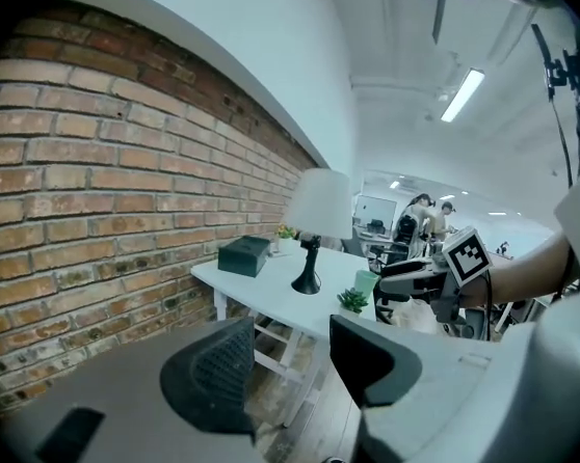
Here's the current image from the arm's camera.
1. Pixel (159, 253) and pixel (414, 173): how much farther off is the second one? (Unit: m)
Approx. 2.36 m
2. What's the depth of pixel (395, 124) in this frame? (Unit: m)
Approx. 2.62 m
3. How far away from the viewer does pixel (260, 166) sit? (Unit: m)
Approx. 0.79 m
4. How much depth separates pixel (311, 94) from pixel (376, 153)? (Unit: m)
Approx. 2.20 m
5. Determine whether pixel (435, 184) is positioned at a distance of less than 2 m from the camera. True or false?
False
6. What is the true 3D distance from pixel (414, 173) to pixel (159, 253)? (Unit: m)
Approx. 4.11 m
